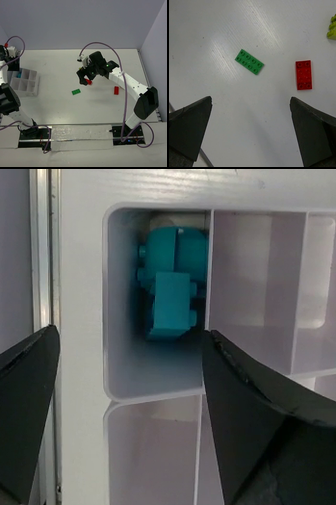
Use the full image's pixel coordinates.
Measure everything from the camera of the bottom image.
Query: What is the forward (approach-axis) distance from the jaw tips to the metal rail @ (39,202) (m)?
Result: Roughly 0.186 metres
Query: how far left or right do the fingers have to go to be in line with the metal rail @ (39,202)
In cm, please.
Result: Left by 8.8 centimetres
